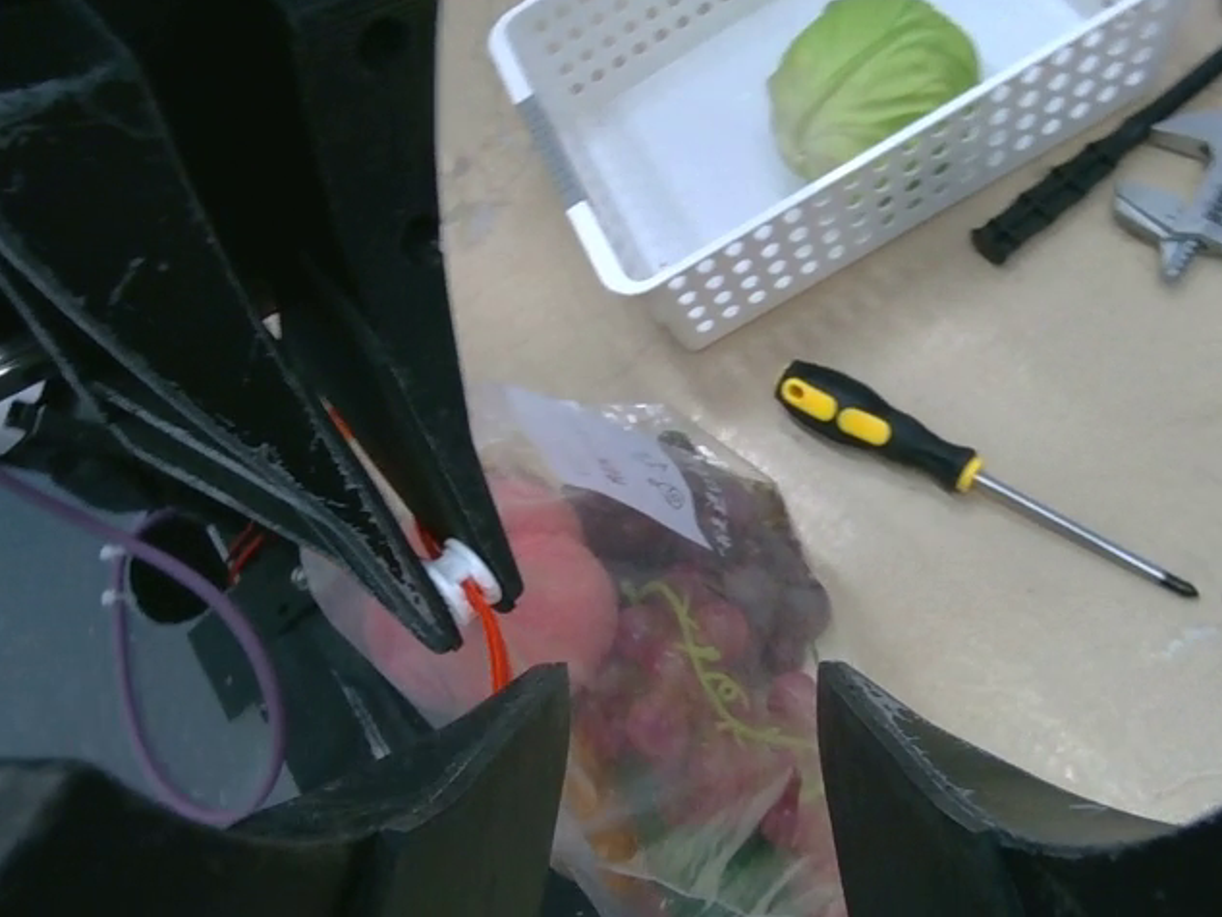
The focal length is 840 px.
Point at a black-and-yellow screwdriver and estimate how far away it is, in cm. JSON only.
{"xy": [829, 400], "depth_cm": 38.6}
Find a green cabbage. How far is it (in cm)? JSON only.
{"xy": [879, 62], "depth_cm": 36.9}
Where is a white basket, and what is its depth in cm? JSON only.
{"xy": [634, 68], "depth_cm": 50.9}
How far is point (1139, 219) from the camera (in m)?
0.388
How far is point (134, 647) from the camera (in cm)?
49.3
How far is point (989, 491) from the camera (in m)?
0.379
